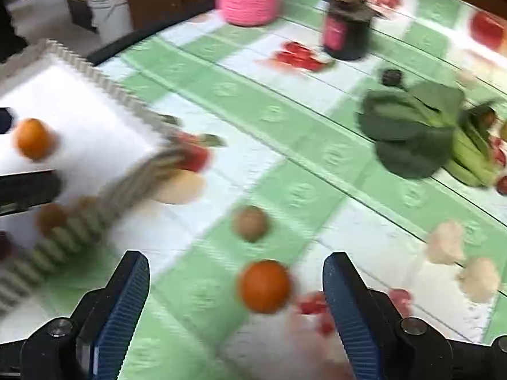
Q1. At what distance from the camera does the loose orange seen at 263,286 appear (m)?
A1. 0.176 meters.

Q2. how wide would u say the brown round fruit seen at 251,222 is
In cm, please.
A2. 2.4 centimeters.

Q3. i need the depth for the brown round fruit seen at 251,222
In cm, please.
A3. 21.4 centimeters.

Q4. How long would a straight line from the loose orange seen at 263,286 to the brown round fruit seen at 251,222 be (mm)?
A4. 47 millimeters.

